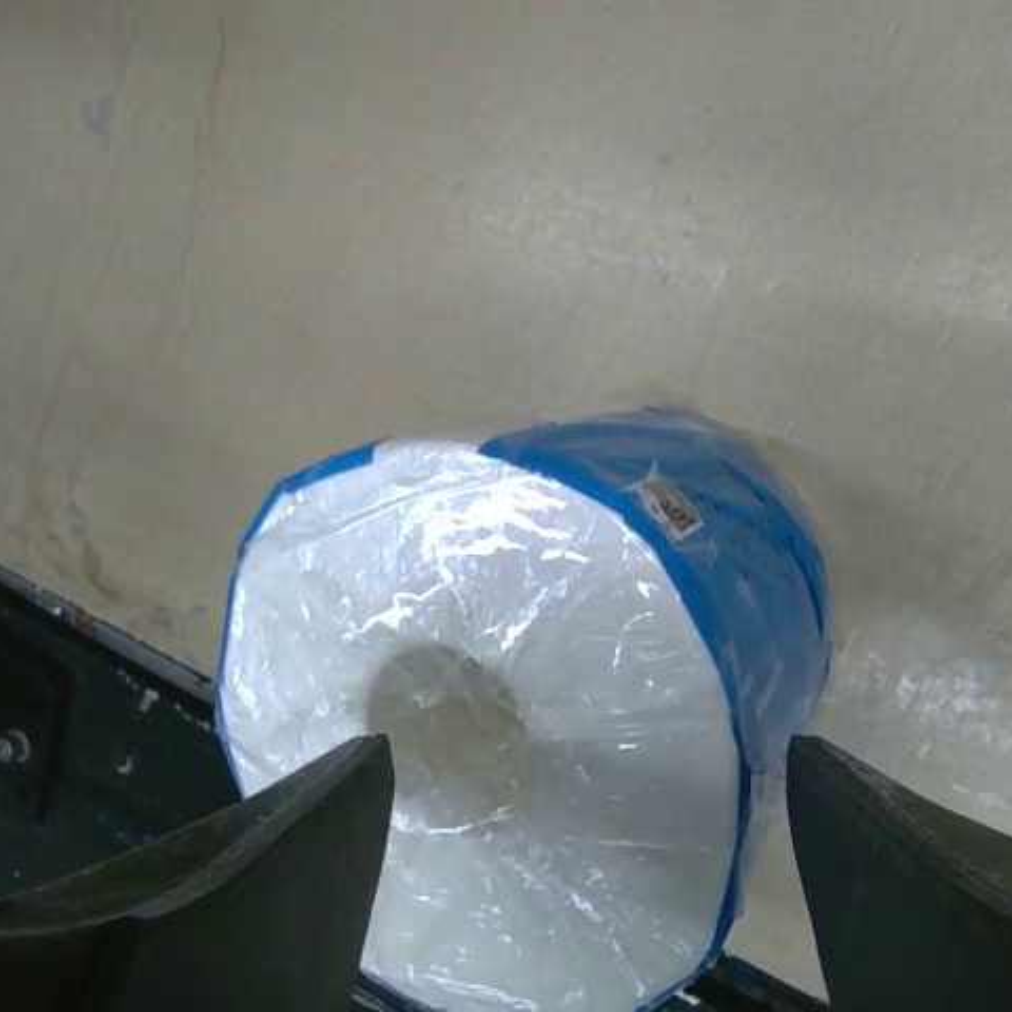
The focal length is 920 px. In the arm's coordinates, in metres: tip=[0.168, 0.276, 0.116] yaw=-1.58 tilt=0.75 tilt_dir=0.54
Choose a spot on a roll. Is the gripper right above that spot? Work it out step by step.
Roll: pixel (528, 599)
Going straight down, the gripper lands at: (594, 734)
Gap right in the image ≈ -0.010 m
Gap up in the image ≈ 0.023 m
Image right, in the arm's axes = (cos(yaw), sin(yaw)) = (cos(-1.58), sin(-1.58)) = (-0.009, -1.000)
Image up, in the arm's axes = (-sin(yaw), cos(yaw)) = (1.000, -0.009)
Move = gap right × image right + gap up × image up = -0.010 × (-0.009, -1.000) + 0.023 × (1.000, -0.009) = (0.023, 0.010) m
New position = tip + move = (0.168, 0.276) + (0.023, 0.010) = (0.191, 0.286) m
Distance to move = √(0.023² + 0.010²) = 0.025 m
Lined up (within 0.02 m)? 0.025 ≥ 0.02, so no
